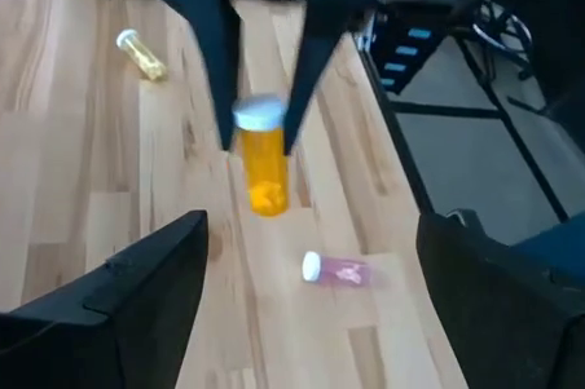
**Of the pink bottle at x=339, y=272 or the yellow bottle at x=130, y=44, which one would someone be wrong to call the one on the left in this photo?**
the pink bottle

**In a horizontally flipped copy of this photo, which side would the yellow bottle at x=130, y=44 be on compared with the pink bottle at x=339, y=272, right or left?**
right

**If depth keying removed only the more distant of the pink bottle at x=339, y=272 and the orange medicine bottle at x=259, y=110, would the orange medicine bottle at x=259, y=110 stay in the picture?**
yes

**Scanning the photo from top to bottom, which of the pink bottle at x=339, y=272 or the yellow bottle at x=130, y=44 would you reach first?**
the yellow bottle

